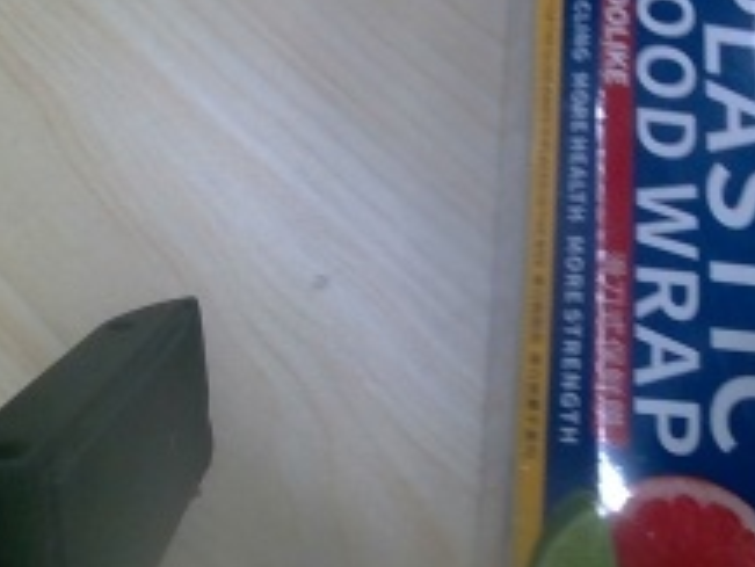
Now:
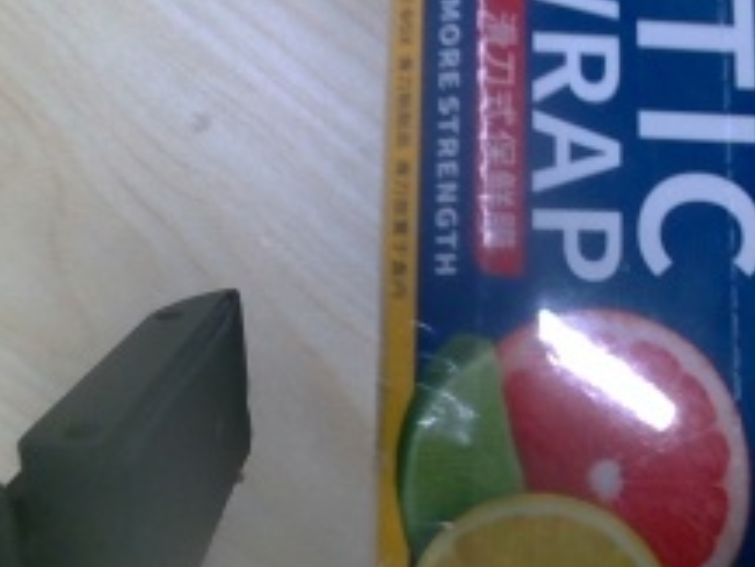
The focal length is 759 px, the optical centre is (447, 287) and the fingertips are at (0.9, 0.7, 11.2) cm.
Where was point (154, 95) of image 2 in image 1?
[284, 257]
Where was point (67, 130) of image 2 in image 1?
[209, 281]
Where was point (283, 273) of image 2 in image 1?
[383, 412]
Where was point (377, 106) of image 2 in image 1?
[470, 280]
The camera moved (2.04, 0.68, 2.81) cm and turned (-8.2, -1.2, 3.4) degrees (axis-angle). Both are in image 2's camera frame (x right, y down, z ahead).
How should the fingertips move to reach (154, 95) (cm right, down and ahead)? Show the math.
Same point in image 1: (284, 257)
Lens distortion: small
With the camera's turn undone = (284, 257) rotated by (8.2, 1.2, -3.4) degrees = (293, 157)
Parallax in x = 293 − 154 = 139 px
Pixels from centre = 293 − 447 = -154 px
Depth = (focal length × move right − pixels from centre × move ahead) ÷ parallax = (759 × 2.04 − (-154) × 2.81) ÷ 139 = (1548.36 − (-432.74)) ÷ 139 = 1981.1 ÷ 139 = 14.3 cm
Right of the camera = (x − centre x) × depth ÷ focal length = (154 − 447) × 14.3 ÷ 759 = -5.5 cm
Down from the camera = (y − centre y) × depth ÷ focal length = (95 − 287) × 14.3 ÷ 759 = -3.6 cm
From the fingertips = (right, down, depth) − fingertips = (-5.5, -3.6, 14.3) − (0.9, 0.7, 11.2) = (-6.4, -4.3, 3.1) cm
If I closed now, would that point be between the fingertips? no
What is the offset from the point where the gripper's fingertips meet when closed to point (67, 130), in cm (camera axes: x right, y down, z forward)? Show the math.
Same point in image 1: (209, 281)
Lens distortion: small
With the camera's turn undone = (209, 281) rotated by (8.2, 1.2, -3.4) degrees = (221, 186)
Parallax in x = 221 − 67 = 154 px
Pixels from centre = 221 − 447 = -226 px
Depth = (focal length × move right − pixels from centre × move ahead) ÷ parallax = (759 × 2.04 − (-226) × 2.81) ÷ 154 = (1548.36 − (-635.06)) ÷ 154 = 2183.42 ÷ 154 = 14.2 cm
Right of the camera = (x − centre x) × depth ÷ focal length = (67 − 447) × 14.2 ÷ 759 = -7.1 cm
Down from the camera = (y − centre y) × depth ÷ focal length = (130 − 287) × 14.2 ÷ 759 = -2.9 cm
From the fingertips = (right, down, depth) − fingertips = (-7.1, -2.9, 14.2) − (0.9, 0.7, 11.2) = (-8.0, -3.6, 3.0) cm
If I closed now, would that point be between the fingertips? no
